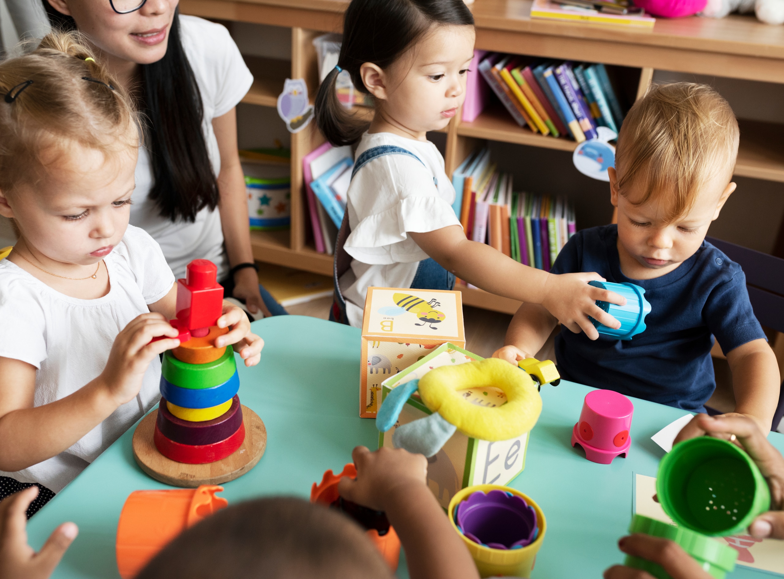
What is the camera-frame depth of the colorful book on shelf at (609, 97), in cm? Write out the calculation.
Edge pixels: (595, 63), (621, 125)
Physical size across the line of sight ≈ 20.2 cm
Size in pixels = √((621 - 595)² + (125 - 63)²) = 67 px
Focal length ≈ 620 px
Depth = focal length · physical size / size in pixels = 620 · 20.2 / 67 = 186.9 cm
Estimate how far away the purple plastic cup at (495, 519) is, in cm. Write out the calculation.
Edge pixels: (453, 518), (536, 518)
Physical size across the line of sight ≈ 8.3 cm
Size in pixels = 536 - 453 = 83 px
Depth = focal length · physical size / size in pixels = 620 · 8.3 / 83 = 62.0 cm
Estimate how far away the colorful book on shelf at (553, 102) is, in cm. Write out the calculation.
Edge pixels: (541, 63), (562, 135)
Physical size across the line of sight ≈ 22.9 cm
Size in pixels = √((562 - 541)² + (135 - 63)²) = 75 px
Depth = focal length · physical size / size in pixels = 620 · 22.9 / 75 = 189.3 cm
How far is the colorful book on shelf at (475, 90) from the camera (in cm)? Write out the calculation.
Edge pixels: (481, 50), (470, 122)
Physical size across the line of sight ≈ 23.3 cm
Size in pixels = √((481 - 470)² + (122 - 50)²) = 73 px
Depth = focal length · physical size / size in pixels = 620 · 23.3 / 73 = 197.9 cm
